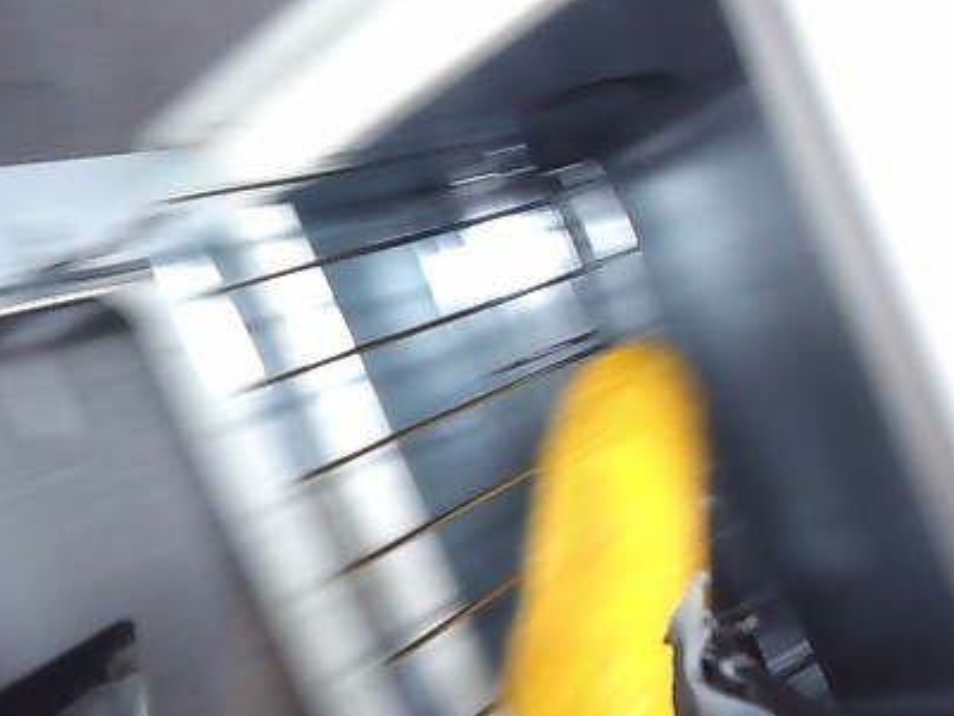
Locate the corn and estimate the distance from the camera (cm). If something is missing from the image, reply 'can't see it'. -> x=610, y=593, 26 cm
